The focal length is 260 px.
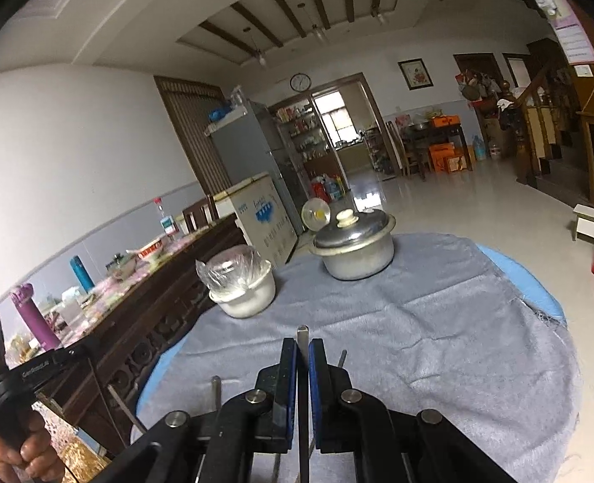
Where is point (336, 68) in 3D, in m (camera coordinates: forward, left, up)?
(3.807, -0.669, 3.109)

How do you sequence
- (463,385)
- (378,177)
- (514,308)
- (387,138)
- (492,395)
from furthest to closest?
(378,177)
(387,138)
(514,308)
(463,385)
(492,395)

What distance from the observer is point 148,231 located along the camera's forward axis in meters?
1.795

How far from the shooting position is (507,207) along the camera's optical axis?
180.0 centimetres

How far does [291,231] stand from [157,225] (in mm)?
1433

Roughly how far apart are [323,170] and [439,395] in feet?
15.293

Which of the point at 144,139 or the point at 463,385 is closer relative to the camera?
the point at 463,385

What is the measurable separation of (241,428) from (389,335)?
0.380m

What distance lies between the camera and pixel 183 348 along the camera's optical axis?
0.594m

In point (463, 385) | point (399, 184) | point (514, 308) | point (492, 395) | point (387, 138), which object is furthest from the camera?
point (387, 138)

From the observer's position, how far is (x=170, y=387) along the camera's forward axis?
1.489 feet

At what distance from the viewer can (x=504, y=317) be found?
0.962ft

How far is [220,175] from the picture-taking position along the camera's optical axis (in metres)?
2.995

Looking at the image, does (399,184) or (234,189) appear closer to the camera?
(234,189)

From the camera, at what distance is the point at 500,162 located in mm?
3145

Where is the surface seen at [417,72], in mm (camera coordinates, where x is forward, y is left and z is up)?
(3495, -2059, 3078)

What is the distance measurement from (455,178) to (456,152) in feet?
2.334

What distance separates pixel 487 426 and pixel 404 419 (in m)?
0.252

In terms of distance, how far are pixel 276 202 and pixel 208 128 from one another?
1395mm

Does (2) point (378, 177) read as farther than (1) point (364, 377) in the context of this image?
Yes

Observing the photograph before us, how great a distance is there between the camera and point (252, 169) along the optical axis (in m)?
3.022

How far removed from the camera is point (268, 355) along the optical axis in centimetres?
45.9

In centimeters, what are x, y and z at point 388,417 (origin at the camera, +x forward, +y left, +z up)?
(6.0, -2.7, -5.0)
